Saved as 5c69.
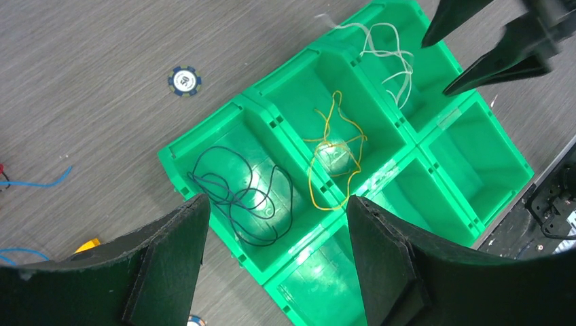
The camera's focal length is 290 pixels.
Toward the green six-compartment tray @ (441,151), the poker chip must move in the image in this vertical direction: down.
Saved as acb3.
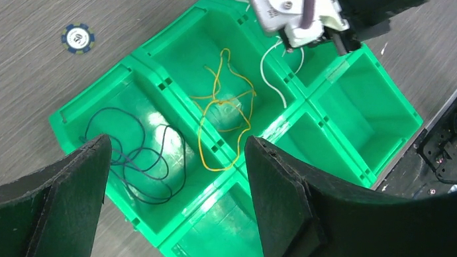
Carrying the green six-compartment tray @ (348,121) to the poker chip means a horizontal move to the left in the frame.
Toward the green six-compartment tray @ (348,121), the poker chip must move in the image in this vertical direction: down.
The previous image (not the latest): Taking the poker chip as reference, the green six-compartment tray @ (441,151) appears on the right side in the photo.
